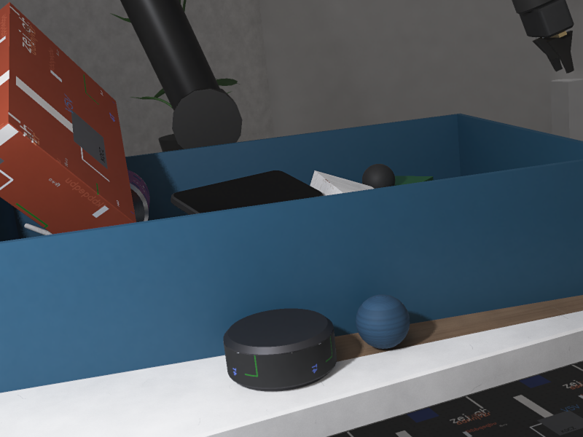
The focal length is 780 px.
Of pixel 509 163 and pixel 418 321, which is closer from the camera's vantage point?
pixel 418 321

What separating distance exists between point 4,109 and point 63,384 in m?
0.236

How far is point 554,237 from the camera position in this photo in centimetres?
67.0

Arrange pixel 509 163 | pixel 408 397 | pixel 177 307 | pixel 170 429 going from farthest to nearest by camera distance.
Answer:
pixel 509 163 → pixel 177 307 → pixel 408 397 → pixel 170 429

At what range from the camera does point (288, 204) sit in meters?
0.624

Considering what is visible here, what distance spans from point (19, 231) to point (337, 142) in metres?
0.422

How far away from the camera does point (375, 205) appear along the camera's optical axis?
2.087 feet

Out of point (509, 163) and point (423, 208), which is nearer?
point (423, 208)

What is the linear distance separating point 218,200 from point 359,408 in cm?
26.4

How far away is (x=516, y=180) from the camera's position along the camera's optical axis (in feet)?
2.141

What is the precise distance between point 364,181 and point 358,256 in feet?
0.968

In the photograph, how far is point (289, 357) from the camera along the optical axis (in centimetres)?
55.7

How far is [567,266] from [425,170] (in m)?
0.393

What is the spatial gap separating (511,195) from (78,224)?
15.48 inches

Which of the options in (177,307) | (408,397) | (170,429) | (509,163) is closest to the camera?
(170,429)

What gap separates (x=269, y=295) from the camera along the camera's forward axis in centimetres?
63.7

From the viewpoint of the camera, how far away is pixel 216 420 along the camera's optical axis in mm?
535

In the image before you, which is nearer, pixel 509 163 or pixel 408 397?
pixel 408 397

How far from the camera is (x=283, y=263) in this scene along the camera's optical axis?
634 mm

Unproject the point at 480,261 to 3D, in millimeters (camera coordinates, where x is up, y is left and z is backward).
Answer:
(-36, -161, -663)

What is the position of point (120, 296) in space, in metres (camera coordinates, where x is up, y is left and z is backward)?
(-0.062, 0.135, -0.617)

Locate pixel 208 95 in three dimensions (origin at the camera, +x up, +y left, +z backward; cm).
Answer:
(16.4, 11.1, -104.2)

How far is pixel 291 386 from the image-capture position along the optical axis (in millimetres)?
563
